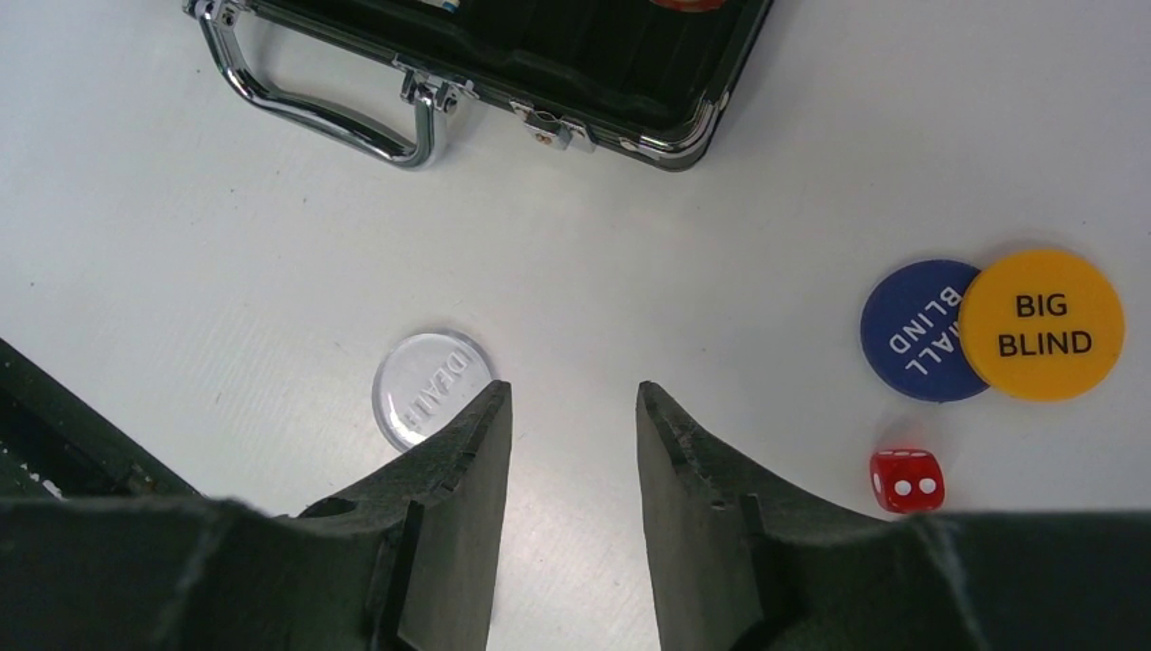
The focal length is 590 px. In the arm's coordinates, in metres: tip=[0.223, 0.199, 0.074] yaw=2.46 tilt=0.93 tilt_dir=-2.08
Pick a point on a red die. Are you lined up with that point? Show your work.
Red die: pixel (904, 468)
Going straight down, the gripper lands at: (618, 375)
Error right in the picture ≈ 0.095 m
Error up in the picture ≈ -0.028 m
Picture right, in the arm's axes = (cos(yaw), sin(yaw)) = (cos(2.46), sin(2.46)) = (-0.777, 0.630)
Picture up, in the arm's axes = (-sin(yaw), cos(yaw)) = (-0.630, -0.777)
Move = error right × picture right + error up × picture up = 0.095 × (-0.777, 0.630) + (-0.028) × (-0.630, -0.777) = (-0.056, 0.082) m
New position = tip + move = (0.223, 0.199) + (-0.056, 0.082) = (0.167, 0.281) m
Distance to move = √((-0.056)² + 0.082²) = 0.099 m
Lined up (within 0.02 m)? 0.099 ≥ 0.02, so no
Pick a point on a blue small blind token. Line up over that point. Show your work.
Blue small blind token: pixel (908, 324)
Going straight down, the gripper lands at: (618, 375)
Error right in the picture ≈ 0.099 m
Error up in the picture ≈ 0.019 m
Picture right, in the arm's axes = (cos(yaw), sin(yaw)) = (cos(2.46), sin(2.46)) = (-0.777, 0.630)
Picture up, in the arm's axes = (-sin(yaw), cos(yaw)) = (-0.630, -0.777)
Move = error right × picture right + error up × picture up = 0.099 × (-0.777, 0.630) + 0.019 × (-0.630, -0.777) = (-0.089, 0.048) m
New position = tip + move = (0.223, 0.199) + (-0.089, 0.048) = (0.134, 0.247) m
Distance to move = √((-0.089)² + 0.048²) = 0.101 m
Lined up already (within 0.02 m)? 0.101 ≥ 0.02, so no
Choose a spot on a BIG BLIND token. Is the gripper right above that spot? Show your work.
BIG BLIND token: pixel (1041, 315)
Going straight down, the gripper lands at: (618, 375)
Error right in the picture ≈ 0.137 m
Error up in the picture ≈ 0.022 m
Picture right, in the arm's axes = (cos(yaw), sin(yaw)) = (cos(2.46), sin(2.46)) = (-0.777, 0.630)
Picture up, in the arm's axes = (-sin(yaw), cos(yaw)) = (-0.630, -0.777)
Move = error right × picture right + error up × picture up = 0.137 × (-0.777, 0.630) + 0.022 × (-0.630, -0.777) = (-0.120, 0.069) m
New position = tip + move = (0.223, 0.199) + (-0.120, 0.069) = (0.103, 0.268) m
Distance to move = √((-0.120)² + 0.069²) = 0.138 m
Lined up (within 0.02 m)? 0.138 ≥ 0.02, so no
